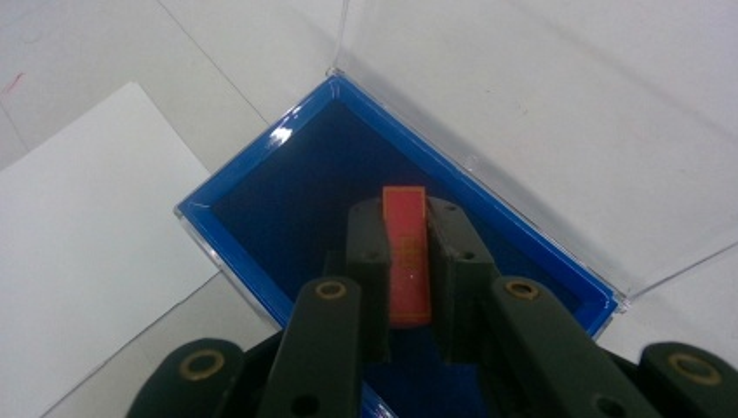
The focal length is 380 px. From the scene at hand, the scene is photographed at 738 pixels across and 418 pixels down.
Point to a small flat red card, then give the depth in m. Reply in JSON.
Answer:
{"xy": [406, 253], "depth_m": 0.092}

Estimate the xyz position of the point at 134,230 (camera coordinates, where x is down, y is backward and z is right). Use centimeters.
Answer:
(0.9, -15.6, -9.7)

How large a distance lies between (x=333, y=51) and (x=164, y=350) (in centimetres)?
14.7

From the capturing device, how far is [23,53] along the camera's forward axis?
19.4 cm

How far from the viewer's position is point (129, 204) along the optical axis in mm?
160

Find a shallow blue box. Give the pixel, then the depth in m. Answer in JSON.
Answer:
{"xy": [288, 201], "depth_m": 0.139}

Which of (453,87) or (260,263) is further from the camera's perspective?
(453,87)

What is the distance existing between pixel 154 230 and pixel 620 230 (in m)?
0.18

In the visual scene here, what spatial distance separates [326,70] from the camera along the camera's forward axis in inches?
7.00

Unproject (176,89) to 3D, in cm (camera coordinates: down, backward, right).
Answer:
(-5.7, -18.0, -9.2)

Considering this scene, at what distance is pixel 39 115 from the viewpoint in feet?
0.59

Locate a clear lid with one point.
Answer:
(538,96)

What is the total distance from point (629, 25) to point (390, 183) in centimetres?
14.1

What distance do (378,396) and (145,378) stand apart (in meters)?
0.09

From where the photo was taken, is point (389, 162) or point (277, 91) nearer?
point (389, 162)

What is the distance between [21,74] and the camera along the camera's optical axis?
19.0 cm

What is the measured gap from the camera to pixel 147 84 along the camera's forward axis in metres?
0.18

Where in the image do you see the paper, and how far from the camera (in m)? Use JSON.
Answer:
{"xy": [79, 227], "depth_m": 0.158}

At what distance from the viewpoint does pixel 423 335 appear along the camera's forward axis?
0.12 meters

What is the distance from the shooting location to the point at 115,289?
0.485 feet

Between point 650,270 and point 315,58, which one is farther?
point 315,58
